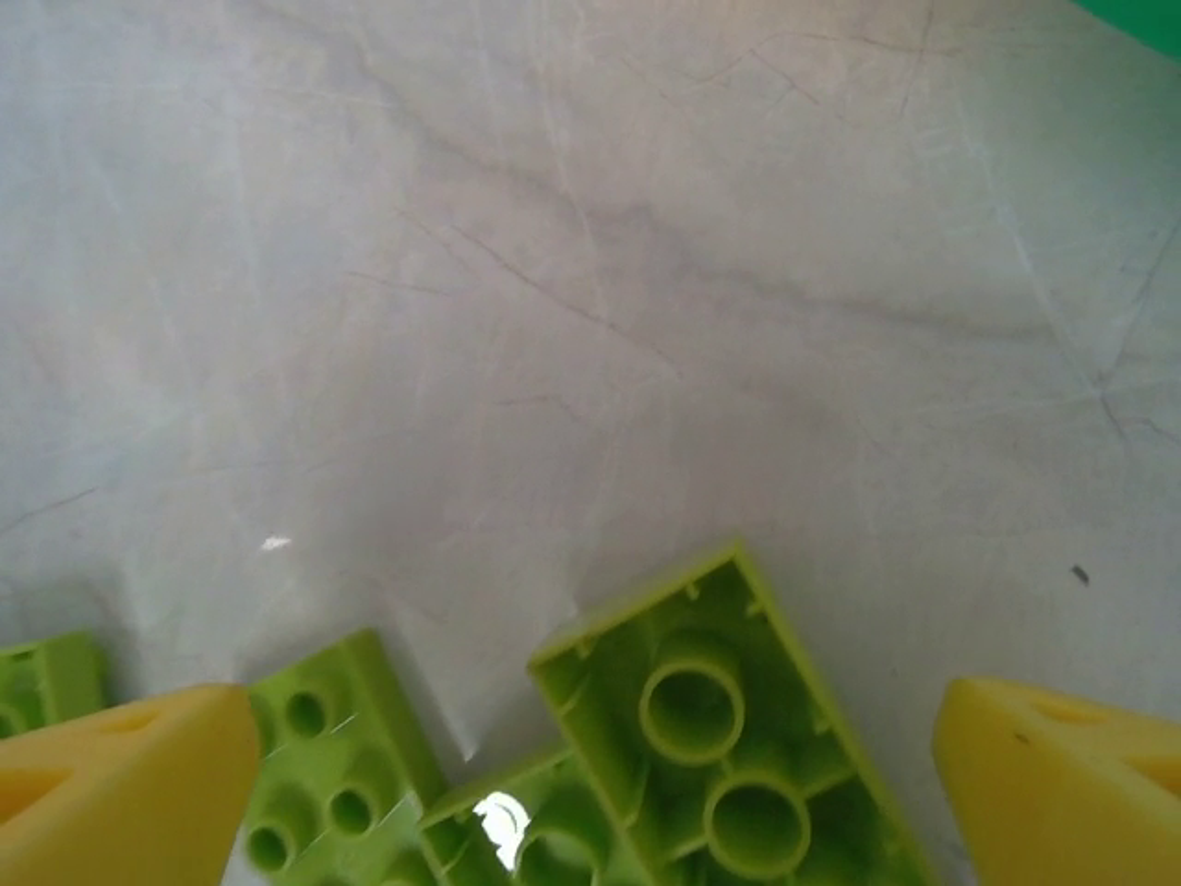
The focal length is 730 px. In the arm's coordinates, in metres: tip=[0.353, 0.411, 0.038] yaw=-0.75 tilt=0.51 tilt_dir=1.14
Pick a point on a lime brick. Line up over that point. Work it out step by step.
Lime brick: pixel (718, 741)
Spot straight below the gripper: (595, 715)
Gap right in the image: about 0.016 m
Gap up in the image: about -0.003 m
Image right, in the arm's axes = (cos(yaw), sin(yaw)) = (cos(-0.75), sin(-0.75)) = (0.732, -0.682)
Image up, in the arm's axes = (-sin(yaw), cos(yaw)) = (0.682, 0.732)
Move = gap right * image right + gap up * image up = 0.016 * (0.732, -0.682) + (-0.003) * (0.682, 0.732) = (0.010, -0.013) m
Goal = tip + move = (0.353, 0.411) + (0.010, -0.013) = (0.363, 0.398) m
Length of the move = sqrt(0.010^2 + (-0.013)^2) = 0.016 m
Already lined up (within 0.02 m)? 0.016 < 0.02, so yes
